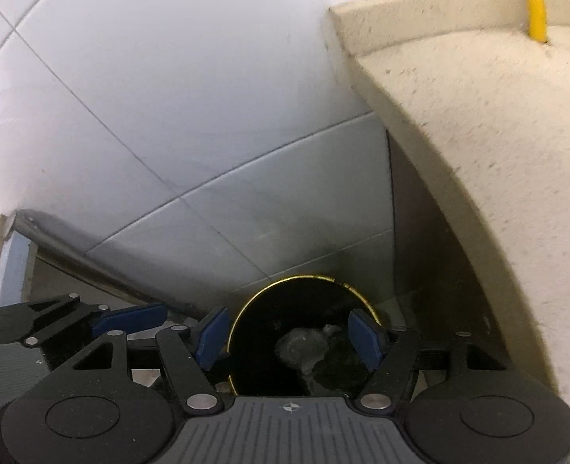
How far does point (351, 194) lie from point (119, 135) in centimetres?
26.5

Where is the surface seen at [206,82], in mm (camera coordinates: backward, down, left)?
(-199, -115, 61)

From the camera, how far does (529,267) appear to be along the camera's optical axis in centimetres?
8.6

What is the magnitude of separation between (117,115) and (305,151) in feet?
0.583

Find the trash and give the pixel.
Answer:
[303, 344]

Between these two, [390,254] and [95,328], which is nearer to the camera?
[95,328]

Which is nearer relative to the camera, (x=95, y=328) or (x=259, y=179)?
(x=95, y=328)

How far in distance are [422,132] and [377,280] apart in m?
0.512

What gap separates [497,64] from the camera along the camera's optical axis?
137mm

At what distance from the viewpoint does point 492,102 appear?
126 millimetres

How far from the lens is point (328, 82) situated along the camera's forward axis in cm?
22.1

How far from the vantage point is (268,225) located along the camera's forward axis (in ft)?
1.206

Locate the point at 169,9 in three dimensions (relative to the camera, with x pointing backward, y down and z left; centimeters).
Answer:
(-14.3, -14.9, 7.8)

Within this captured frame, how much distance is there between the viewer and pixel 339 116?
0.252 m

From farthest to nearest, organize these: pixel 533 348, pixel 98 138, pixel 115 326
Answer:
1. pixel 98 138
2. pixel 115 326
3. pixel 533 348

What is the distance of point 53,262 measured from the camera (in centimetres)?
28.3

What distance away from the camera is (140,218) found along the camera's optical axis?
0.306m

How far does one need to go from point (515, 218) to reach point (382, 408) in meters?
0.100
